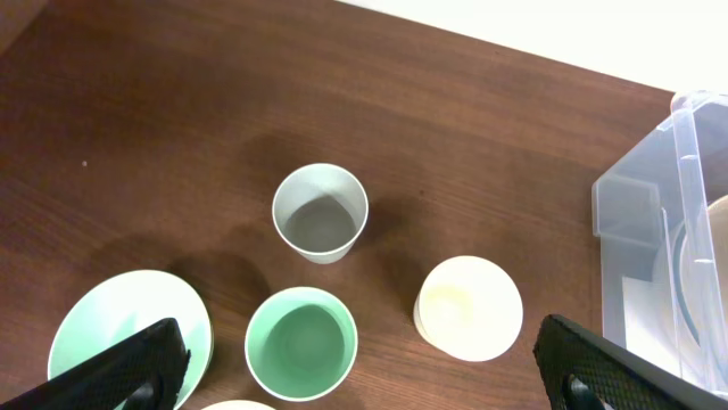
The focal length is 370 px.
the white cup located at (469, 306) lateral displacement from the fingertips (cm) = right: 9.8
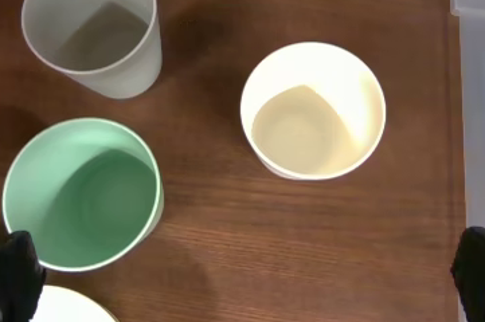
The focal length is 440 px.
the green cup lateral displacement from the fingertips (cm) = left: 11.3
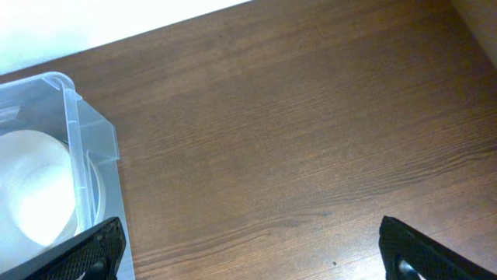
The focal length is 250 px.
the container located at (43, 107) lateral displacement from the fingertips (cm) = left: 27.4
